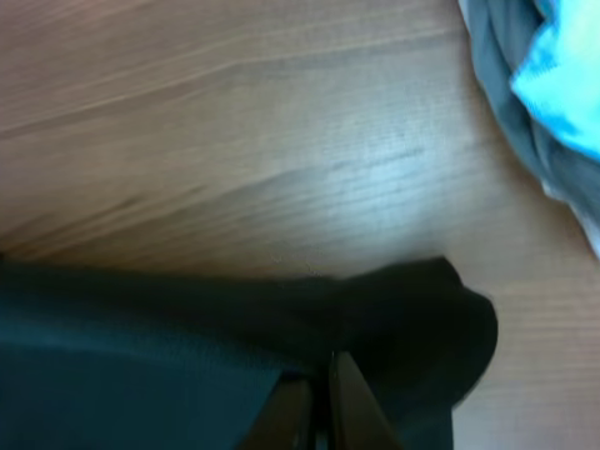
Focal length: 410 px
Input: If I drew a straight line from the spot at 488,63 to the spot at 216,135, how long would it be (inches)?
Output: approx 9.0 in
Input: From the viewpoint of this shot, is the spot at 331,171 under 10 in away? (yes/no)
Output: No
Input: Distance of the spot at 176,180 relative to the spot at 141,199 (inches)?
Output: 1.6 in or so.
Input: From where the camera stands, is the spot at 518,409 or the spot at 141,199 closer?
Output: The spot at 518,409 is closer.
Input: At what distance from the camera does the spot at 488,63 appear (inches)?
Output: Looks like 9.9 in.
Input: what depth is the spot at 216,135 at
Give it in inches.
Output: That's 14.5 in.
